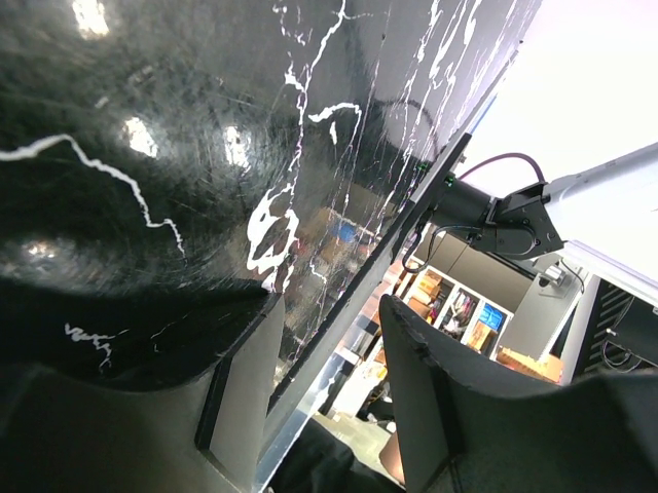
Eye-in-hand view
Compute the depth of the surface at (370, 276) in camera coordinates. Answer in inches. 15.8 in
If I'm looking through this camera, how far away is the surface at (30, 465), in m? 0.035 m
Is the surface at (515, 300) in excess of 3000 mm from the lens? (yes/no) Yes
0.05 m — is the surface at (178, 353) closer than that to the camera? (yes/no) No
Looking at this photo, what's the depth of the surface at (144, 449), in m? 0.056 m
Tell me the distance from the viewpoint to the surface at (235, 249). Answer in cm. 10.2 cm
